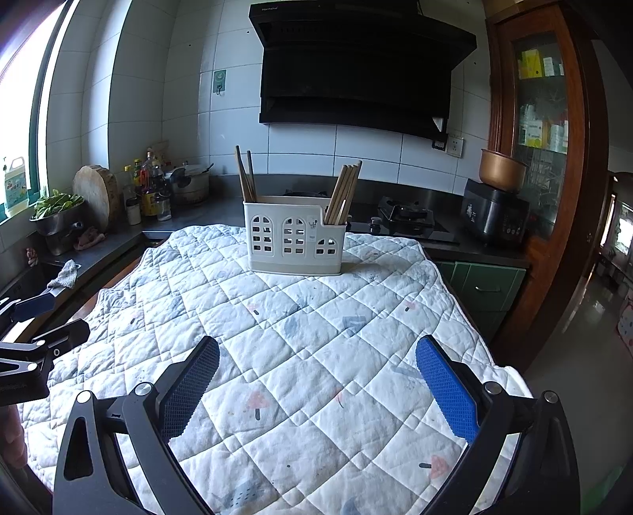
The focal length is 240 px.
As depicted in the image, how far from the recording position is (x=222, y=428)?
7.90 inches

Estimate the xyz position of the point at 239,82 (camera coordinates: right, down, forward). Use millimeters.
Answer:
(-379, -943, 916)

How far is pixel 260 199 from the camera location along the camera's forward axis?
1.549 feet

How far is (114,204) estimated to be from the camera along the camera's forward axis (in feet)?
2.186

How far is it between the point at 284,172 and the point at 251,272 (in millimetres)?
827

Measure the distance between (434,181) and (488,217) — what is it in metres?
0.441

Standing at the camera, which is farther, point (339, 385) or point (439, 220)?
point (439, 220)

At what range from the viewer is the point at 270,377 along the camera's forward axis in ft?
0.888

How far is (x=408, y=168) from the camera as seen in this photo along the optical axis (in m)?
1.097

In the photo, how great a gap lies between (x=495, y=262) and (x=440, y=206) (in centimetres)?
51.3

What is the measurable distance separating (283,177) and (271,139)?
207 mm

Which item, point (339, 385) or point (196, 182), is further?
point (196, 182)

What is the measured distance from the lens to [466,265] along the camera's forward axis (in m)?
0.738

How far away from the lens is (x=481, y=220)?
791 mm

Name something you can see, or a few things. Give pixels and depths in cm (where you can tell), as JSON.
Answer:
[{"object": "stove", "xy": [404, 218], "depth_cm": 91.3}, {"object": "black cooker", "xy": [495, 214], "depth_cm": 72.8}, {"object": "round wood board", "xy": [97, 194]}]

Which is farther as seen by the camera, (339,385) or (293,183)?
(293,183)

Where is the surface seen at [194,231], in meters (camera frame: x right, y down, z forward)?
(-0.368, -0.117, 0.676)

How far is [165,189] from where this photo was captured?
2.700ft
